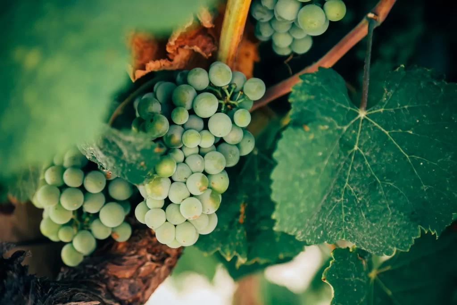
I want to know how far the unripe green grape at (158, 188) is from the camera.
25.0 centimetres
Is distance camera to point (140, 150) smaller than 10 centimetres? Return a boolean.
false
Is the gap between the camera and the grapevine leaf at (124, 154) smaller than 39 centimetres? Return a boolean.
true
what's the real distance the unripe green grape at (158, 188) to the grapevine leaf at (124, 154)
2.7 centimetres
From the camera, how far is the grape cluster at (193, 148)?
25.8 centimetres
